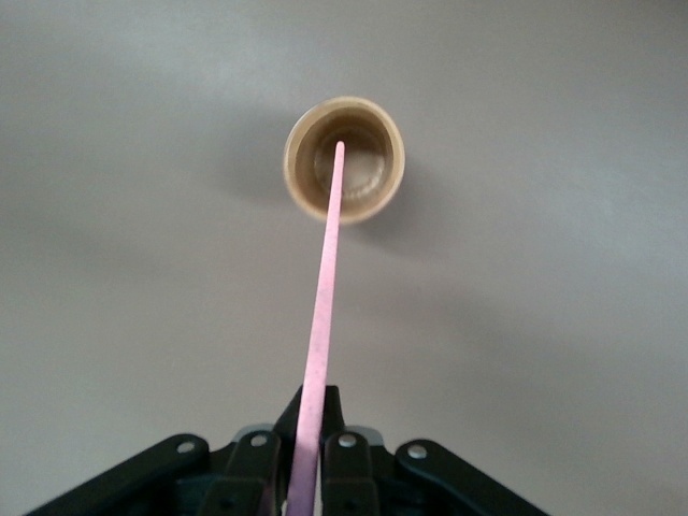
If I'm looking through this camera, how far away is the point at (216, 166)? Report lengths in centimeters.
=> 40.2 centimeters
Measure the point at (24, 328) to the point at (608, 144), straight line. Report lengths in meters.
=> 0.624 meters
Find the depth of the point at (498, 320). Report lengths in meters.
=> 0.427 meters
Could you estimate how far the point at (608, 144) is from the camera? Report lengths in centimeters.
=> 38.7 centimeters
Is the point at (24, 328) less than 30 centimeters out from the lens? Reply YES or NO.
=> NO
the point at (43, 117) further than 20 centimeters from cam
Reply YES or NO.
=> YES
